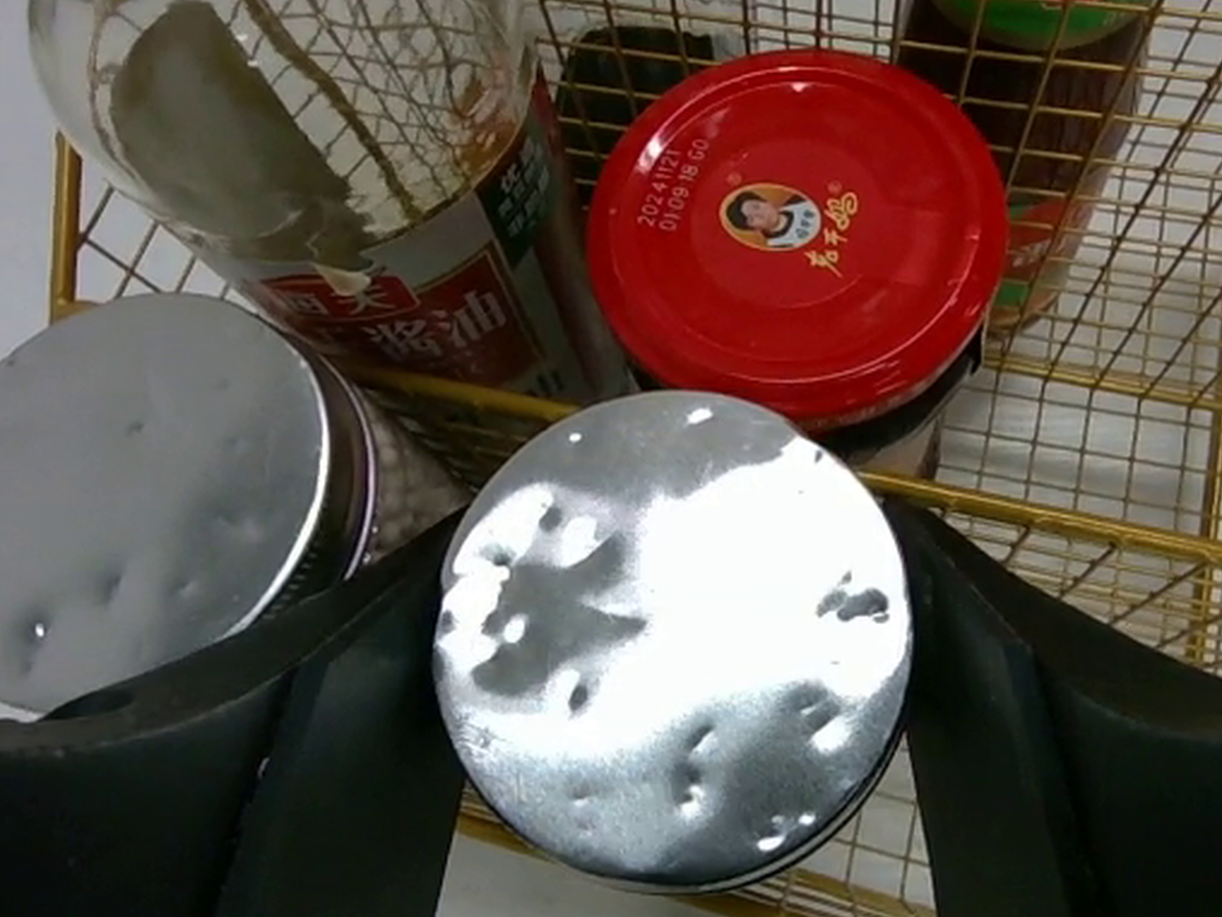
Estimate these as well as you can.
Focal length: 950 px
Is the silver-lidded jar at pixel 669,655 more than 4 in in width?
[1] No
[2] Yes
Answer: [1]
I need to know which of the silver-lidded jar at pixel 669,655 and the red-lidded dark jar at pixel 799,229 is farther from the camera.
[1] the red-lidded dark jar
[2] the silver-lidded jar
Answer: [1]
